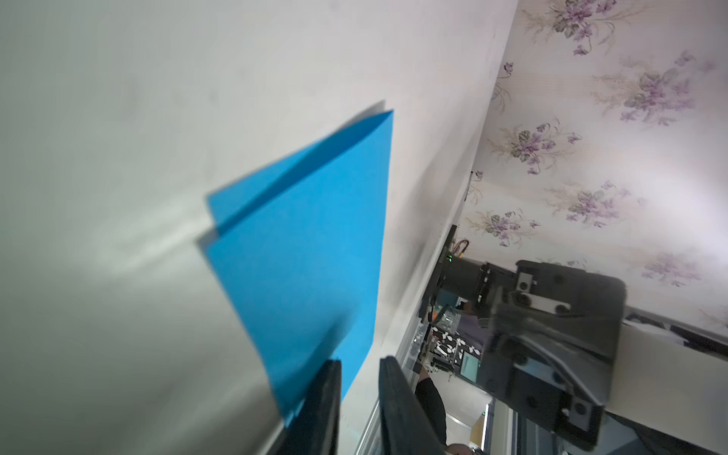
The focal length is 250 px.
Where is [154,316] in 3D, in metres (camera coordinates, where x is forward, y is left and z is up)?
(0.036, 0.029, -0.012)

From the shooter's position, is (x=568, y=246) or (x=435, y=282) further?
(x=568, y=246)

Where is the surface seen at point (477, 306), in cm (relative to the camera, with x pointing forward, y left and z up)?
(42.7, -19.7, -12.8)

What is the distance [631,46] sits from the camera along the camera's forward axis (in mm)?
467

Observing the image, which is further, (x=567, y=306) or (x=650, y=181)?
(x=650, y=181)

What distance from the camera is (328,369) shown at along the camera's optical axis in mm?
86

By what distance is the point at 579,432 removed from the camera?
0.530ft

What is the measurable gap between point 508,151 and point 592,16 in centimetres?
27.0

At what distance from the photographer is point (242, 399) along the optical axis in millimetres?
61

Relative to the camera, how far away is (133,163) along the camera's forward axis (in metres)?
0.03

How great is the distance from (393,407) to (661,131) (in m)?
0.77

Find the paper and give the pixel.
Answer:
(306, 244)

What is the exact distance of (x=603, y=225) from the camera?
2.123ft

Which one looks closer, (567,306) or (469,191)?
(567,306)

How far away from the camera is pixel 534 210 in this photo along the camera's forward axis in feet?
2.33

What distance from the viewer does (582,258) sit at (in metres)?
0.71

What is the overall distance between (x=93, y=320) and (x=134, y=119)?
0.02m

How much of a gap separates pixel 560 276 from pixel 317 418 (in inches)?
7.98
